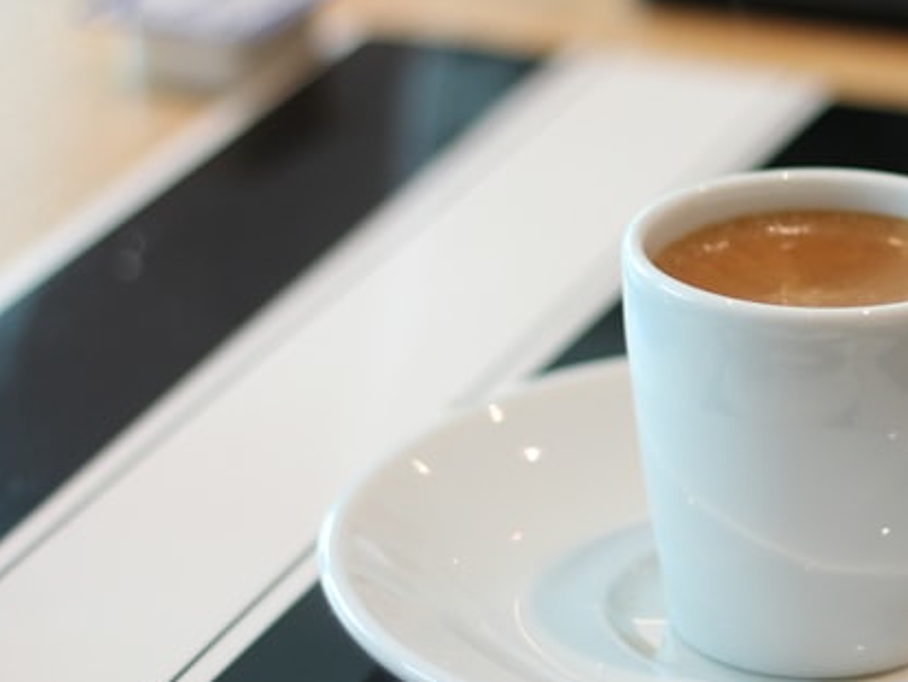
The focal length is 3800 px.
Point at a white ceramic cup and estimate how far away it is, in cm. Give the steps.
Location: (816, 437)
Edges: (803, 674), (834, 169)
Span in pixels = √((834 - 803)² + (674 - 169)²) = 506 px
Physical span ≈ 6.8 cm
Depth = focal length · physical span / span in pixels = 3800 · 6.8 / 506 = 51.1 cm
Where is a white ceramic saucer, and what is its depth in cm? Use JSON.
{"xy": [608, 676], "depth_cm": 51.8}
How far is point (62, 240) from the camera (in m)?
0.667
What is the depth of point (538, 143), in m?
0.722
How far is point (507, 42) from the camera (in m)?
0.773
